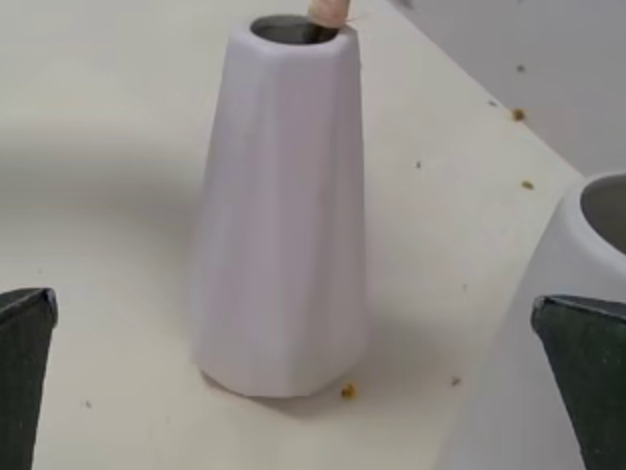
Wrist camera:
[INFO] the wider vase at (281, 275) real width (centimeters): 5.8
